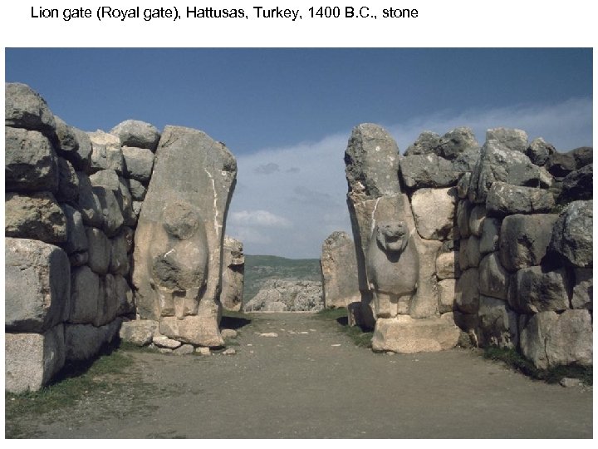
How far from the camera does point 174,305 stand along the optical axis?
27.7 feet

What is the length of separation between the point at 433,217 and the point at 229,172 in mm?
3008

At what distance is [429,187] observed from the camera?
8852mm

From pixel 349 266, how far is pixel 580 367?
887 centimetres

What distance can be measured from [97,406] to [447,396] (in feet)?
10.1

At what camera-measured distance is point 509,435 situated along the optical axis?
4215 mm

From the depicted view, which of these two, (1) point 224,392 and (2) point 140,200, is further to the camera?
(2) point 140,200

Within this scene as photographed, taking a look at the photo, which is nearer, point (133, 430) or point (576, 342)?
point (133, 430)

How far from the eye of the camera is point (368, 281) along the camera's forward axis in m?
8.70

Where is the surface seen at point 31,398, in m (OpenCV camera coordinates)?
(-2.24, 1.45, 5.15)

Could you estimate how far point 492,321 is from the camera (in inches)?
292

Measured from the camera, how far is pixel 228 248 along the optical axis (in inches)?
577

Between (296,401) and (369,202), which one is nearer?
(296,401)

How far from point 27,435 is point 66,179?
2807 mm

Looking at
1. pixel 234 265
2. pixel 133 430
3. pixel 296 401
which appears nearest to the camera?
pixel 133 430

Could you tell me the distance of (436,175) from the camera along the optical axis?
875 centimetres

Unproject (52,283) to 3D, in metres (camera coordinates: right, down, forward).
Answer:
(-2.18, 0.52, 5.48)

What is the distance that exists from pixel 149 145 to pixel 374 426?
5.88m

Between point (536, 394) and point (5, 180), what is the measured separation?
508 centimetres

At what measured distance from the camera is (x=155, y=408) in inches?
206

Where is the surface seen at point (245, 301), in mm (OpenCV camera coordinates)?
(-1930, 2768, 22250)

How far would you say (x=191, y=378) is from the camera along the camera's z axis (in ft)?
21.6

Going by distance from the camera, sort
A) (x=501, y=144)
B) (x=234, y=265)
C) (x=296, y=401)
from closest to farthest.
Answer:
(x=296, y=401) < (x=501, y=144) < (x=234, y=265)
